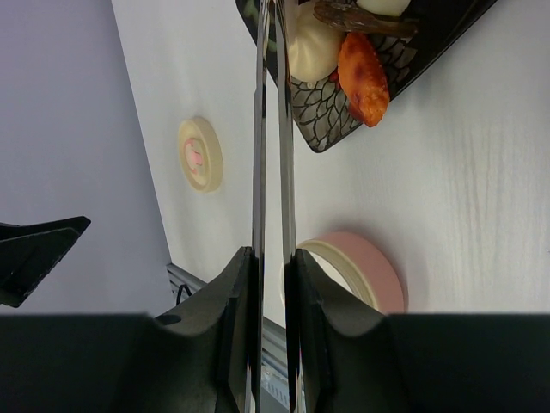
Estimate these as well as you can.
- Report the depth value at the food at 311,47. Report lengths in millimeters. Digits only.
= 253
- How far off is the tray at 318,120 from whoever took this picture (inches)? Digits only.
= 11.6
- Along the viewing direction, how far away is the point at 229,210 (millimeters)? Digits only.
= 512
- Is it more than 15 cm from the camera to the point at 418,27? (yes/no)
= Yes
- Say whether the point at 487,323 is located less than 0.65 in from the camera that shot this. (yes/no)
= No
